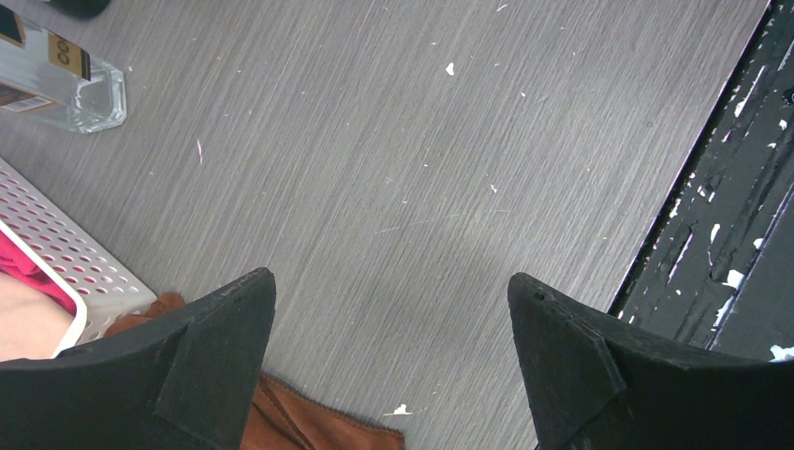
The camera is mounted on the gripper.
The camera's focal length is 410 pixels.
Query: Were the bottle seen at (62,88) dragged directly toward the gripper, would it drift left or right in this view?
Result: Right
Query: To bring the bottle seen at (62,88) within the gripper's grasp, should the gripper travel toward the camera image's right side?
Result: No
